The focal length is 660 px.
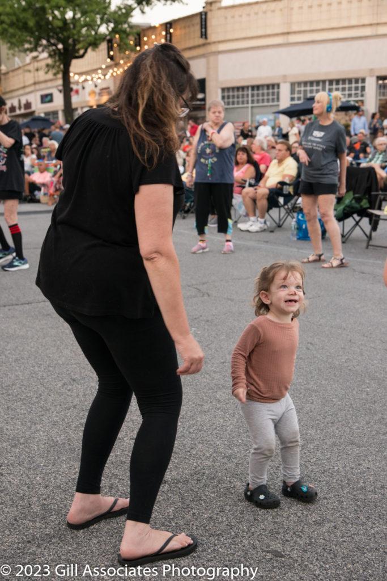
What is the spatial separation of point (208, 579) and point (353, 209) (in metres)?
8.42

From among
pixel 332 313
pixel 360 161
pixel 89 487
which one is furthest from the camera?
pixel 360 161

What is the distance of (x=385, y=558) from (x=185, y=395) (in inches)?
72.4

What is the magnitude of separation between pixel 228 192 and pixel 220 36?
3038 cm

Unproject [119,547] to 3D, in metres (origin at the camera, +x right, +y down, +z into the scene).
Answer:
(-0.28, 0.96, 2.48)

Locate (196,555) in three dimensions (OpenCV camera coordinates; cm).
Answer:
(1, 98, 244)

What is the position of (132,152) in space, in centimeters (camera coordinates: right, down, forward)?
(-19, -44, 212)

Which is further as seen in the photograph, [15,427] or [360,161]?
[360,161]

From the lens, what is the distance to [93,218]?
2225 mm

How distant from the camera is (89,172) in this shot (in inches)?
87.0

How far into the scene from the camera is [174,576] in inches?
92.0

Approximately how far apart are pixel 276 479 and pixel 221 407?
88 cm

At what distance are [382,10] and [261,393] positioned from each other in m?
32.7

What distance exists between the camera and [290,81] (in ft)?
112

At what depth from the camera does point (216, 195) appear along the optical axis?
8.89 metres

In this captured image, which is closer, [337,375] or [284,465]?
[284,465]

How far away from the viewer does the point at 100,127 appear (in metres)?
2.20

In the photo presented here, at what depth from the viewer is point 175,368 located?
234cm

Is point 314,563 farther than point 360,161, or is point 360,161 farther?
point 360,161

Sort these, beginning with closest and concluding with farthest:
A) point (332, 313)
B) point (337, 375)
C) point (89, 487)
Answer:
point (89, 487)
point (337, 375)
point (332, 313)

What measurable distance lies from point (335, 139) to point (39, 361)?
4.87 m

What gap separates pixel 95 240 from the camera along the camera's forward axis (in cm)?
223

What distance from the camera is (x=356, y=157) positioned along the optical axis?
19.7m
